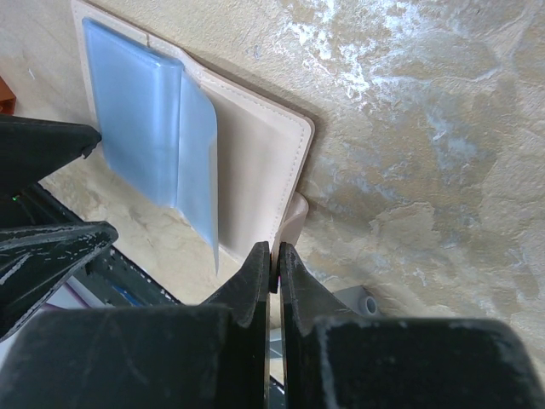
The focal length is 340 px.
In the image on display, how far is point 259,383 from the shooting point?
2.57 inches

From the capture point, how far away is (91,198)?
304mm

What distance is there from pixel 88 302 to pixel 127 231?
0.227 m

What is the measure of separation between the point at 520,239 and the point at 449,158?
3.9 centimetres

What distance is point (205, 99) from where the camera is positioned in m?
0.153

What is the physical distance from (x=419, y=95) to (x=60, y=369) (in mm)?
121

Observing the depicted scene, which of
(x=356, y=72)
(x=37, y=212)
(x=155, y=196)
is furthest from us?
(x=37, y=212)

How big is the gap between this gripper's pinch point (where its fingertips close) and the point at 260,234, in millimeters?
33

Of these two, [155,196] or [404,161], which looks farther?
[155,196]

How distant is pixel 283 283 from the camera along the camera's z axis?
0.316 ft

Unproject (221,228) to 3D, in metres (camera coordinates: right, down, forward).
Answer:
(-0.034, 0.011, 0.200)

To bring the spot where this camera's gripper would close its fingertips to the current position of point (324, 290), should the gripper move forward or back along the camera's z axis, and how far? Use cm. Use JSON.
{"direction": "back", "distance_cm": 6.0}

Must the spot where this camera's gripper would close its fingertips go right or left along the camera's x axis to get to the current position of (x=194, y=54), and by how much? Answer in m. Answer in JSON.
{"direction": "left", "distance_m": 0.039}

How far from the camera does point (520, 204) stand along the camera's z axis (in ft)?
0.373

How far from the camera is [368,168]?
138 millimetres

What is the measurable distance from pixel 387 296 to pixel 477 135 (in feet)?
0.291

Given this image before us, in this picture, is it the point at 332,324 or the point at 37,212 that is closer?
the point at 332,324

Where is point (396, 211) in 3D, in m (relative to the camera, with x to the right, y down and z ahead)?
(0.049, 0.001, 0.141)

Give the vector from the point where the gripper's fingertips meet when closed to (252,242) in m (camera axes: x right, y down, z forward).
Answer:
(-0.014, 0.000, 0.039)

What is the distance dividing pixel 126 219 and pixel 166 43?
0.170 metres

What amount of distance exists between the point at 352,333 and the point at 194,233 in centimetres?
21.4

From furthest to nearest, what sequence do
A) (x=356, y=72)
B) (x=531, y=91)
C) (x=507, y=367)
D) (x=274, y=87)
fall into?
(x=274, y=87)
(x=356, y=72)
(x=531, y=91)
(x=507, y=367)

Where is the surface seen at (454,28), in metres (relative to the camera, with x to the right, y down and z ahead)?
(0.053, -0.055, 0.100)

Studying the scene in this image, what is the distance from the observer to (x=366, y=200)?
14.7cm

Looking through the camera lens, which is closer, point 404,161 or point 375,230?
point 404,161

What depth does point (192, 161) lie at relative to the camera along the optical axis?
17.8 cm

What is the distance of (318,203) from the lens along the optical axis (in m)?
0.162
